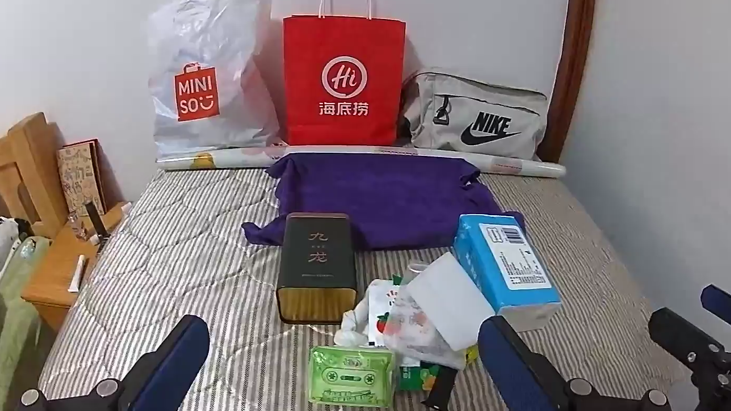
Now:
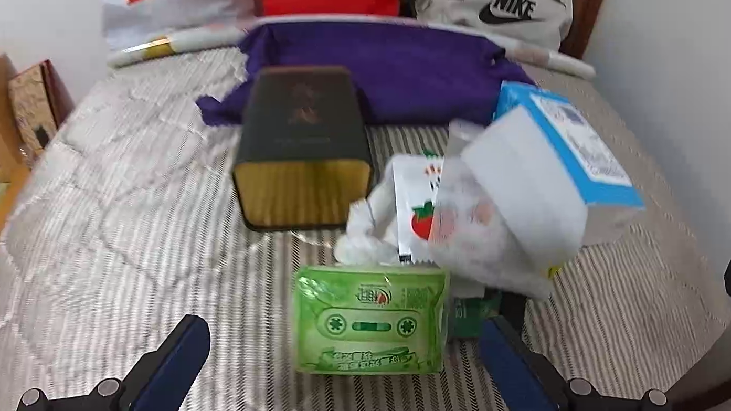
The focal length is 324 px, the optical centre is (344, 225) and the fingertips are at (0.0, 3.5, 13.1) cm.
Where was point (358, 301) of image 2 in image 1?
[344, 364]
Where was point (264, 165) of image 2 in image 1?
[294, 289]
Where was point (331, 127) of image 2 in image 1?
[334, 265]
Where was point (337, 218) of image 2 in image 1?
[337, 317]
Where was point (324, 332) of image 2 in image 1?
[325, 380]
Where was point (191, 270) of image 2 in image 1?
[245, 343]
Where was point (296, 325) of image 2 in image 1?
[310, 377]
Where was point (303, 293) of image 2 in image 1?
[315, 360]
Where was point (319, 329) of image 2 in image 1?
[323, 379]
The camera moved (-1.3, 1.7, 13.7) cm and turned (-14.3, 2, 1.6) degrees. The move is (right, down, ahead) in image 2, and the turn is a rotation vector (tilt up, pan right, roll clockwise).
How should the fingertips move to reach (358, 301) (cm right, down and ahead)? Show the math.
Match in image 1: (344, 364)
Lens distortion: too large to triangulate
Depth by eye: about 14.1 cm
Right of the camera = (x - centre x) * depth / focal length = (358 - 344) * 14.1 / 324 = 0.6 cm
Down from the camera = (y - centre y) * depth / focal length = (301 - 225) * 14.1 / 324 = 3.3 cm
From the fingertips = (right, down, depth) - fingertips = (0.6, 3.3, 14.1) - (0.0, 3.5, 13.1) = (0.6, -0.2, 1.0) cm
Would the fingertips close on that exact spot? maybe
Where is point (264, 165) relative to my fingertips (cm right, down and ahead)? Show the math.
Match in image 1: (294, 289)
Lens distortion: small
Corrected for the turn = (294, 289) rotated by (14.3, -2, -1.6) degrees = (284, 209)
Parallax in y = 209 - 165 = 44 px
Pixels from centre = 209 - 225 = -16 px
Depth = (focal length * move down - pixels from centre * move ahead) / parallax = (324 * 1.7 - (-16) * 13.7) / 44 = (550.8 - (-219.2)) / 44 = 770 / 44 = 17.5 cm
Right of the camera: about -4.5 cm
Down from the camera: about -3.4 cm
From the fingertips = (right, down, depth) - fingertips = (-4.5, -3.4, 17.5) - (0.0, 3.5, 13.1) = (-4.5, -6.9, 4.4) cm
Would the fingertips close on that exact spot? no
